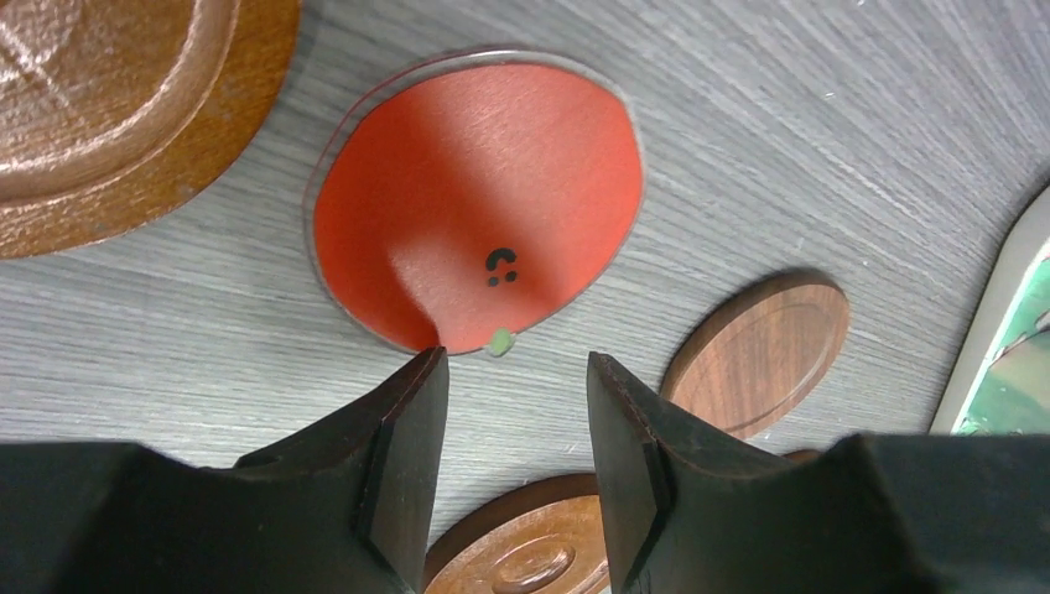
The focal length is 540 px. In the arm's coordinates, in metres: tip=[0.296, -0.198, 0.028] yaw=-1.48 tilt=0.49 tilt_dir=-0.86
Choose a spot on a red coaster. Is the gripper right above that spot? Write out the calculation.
Red coaster: pixel (479, 198)
Where the gripper would land: (497, 337)
Error right in the image: about -0.005 m
Error up in the image: about 0.046 m
Image right, in the arm's axes = (cos(yaw), sin(yaw)) = (cos(-1.48), sin(-1.48)) = (0.091, -0.996)
Image up, in the arm's axes = (-sin(yaw), cos(yaw)) = (0.996, 0.091)
Move = error right * image right + error up * image up = -0.005 * (0.091, -0.996) + 0.046 * (0.996, 0.091) = (0.045, 0.009) m
New position = tip + move = (0.296, -0.198) + (0.045, 0.009) = (0.341, -0.189) m
Distance to move = sqrt(0.045^2 + 0.009^2) = 0.046 m
Lined up (within 0.02 m)? 0.046 >= 0.02, so no
